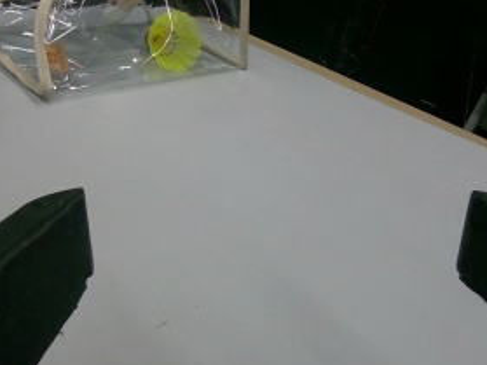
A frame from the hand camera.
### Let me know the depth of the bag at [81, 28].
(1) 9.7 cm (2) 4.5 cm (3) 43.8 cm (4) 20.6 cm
3

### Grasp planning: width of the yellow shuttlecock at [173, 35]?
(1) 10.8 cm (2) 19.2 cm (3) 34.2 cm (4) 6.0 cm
4

